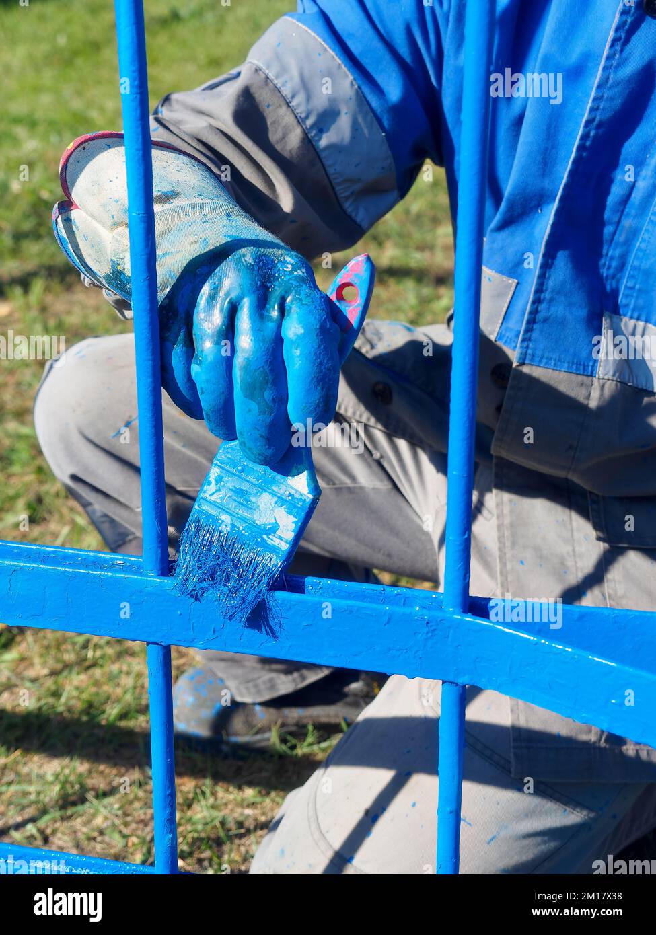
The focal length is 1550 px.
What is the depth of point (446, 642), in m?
0.809
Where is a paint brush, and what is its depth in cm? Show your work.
Pixel: (261, 495)
Edges: (213, 599), (371, 259)
Apparent size = sqrt((371 - 213)^2 + (599 - 259)^2) = 375 px
True size: about 19.8 cm
Depth = focal length * true size / apparent size = 1550 * 19.8 / 375 = 81.8 cm
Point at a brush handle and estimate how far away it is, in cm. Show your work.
Pixel: (352, 299)
Edges: (340, 366), (360, 253)
Apparent size = sqrt((360 - 340)^2 + (366 - 253)^2) = 115 px
True size: about 5.9 cm
Depth = focal length * true size / apparent size = 1550 * 5.9 / 115 = 79.5 cm
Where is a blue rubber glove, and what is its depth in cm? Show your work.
Pixel: (210, 296)
Edges: (81, 139), (317, 422)
Apparent size = sqrt((317 - 81)^2 + (422 - 139)^2) = 368 px
True size: about 19.1 cm
Depth = focal length * true size / apparent size = 1550 * 19.1 / 368 = 80.4 cm
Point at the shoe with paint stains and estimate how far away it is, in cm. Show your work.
Pixel: (259, 720)
Edges: (173, 714), (373, 697)
Apparent size = sqrt((373 - 173)^2 + (714 - 697)^2) = 201 px
True size: about 16.6 cm
Depth = focal length * true size / apparent size = 1550 * 16.6 / 201 = 128.0 cm
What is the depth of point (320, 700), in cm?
130.3
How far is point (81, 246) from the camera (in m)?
0.876
